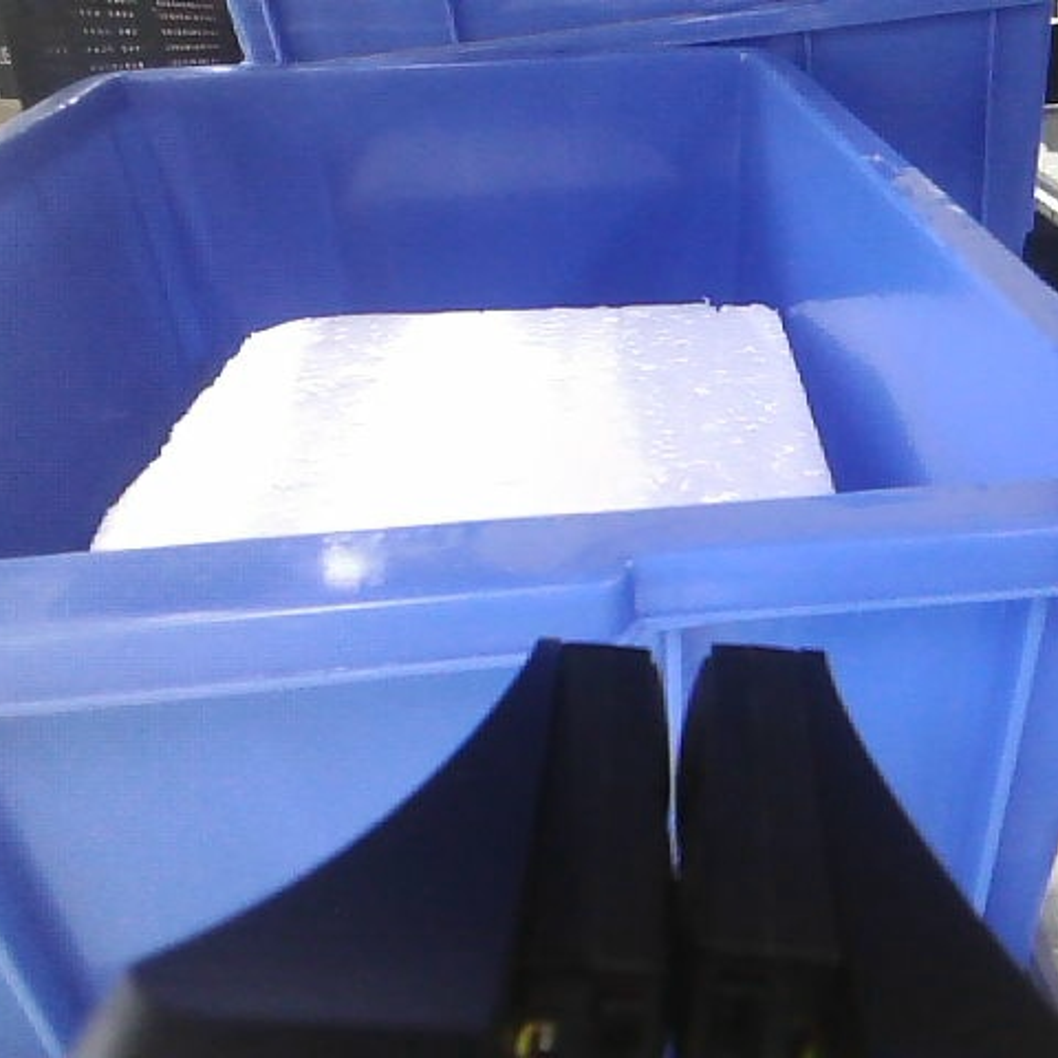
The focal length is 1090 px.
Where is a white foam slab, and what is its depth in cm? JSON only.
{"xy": [483, 422], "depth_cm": 42.1}
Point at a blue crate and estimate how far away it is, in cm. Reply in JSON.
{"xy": [408, 664], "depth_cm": 16.9}
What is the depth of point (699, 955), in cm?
7.5
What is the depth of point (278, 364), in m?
0.479
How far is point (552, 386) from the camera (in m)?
0.446
